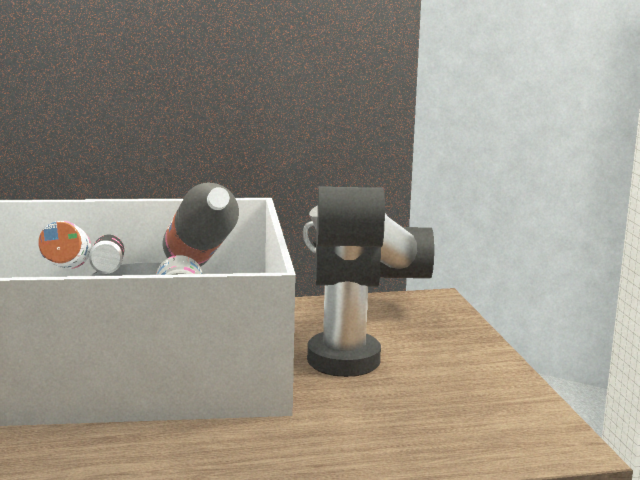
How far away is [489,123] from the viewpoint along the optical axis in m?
3.856

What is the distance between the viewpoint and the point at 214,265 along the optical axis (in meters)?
1.957

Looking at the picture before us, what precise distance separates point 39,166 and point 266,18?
55.1 cm

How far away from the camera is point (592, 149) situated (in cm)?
370.6

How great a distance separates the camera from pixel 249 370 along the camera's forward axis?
1.602 m

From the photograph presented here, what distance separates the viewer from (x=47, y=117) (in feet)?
7.307

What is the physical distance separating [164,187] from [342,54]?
1.526 ft

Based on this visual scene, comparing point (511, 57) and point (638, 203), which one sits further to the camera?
point (511, 57)

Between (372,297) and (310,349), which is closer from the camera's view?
(310,349)

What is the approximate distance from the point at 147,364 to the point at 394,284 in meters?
1.026

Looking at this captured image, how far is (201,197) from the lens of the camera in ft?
5.353

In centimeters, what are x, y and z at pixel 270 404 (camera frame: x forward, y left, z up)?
(162.3, 7.2, -24.0)

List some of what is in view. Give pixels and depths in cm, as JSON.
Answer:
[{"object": "can", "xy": [106, 254], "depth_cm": 177.7}, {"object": "bottle", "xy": [201, 223], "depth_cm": 164.1}]

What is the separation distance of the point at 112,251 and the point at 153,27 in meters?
0.626

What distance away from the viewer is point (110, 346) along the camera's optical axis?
1564 millimetres

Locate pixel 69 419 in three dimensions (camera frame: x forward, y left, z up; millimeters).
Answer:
(1590, 359, -257)

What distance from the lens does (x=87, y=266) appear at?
75.93 inches

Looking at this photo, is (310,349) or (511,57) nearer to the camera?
(310,349)
